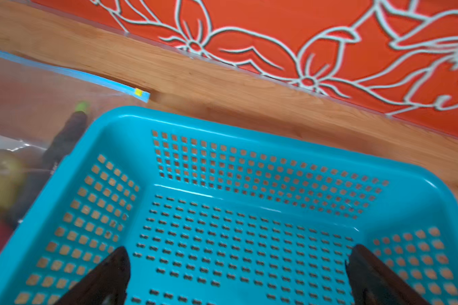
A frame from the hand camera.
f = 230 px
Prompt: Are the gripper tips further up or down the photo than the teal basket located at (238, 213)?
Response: Down.

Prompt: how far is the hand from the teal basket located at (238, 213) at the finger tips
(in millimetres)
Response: Around 204 millimetres.

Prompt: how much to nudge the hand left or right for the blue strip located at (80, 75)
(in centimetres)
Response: Left 25.0 centimetres.

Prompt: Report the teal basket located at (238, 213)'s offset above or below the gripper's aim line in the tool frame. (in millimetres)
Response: Down 136 millimetres.

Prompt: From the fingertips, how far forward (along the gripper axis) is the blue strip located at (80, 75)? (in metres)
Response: Around 0.297 metres.

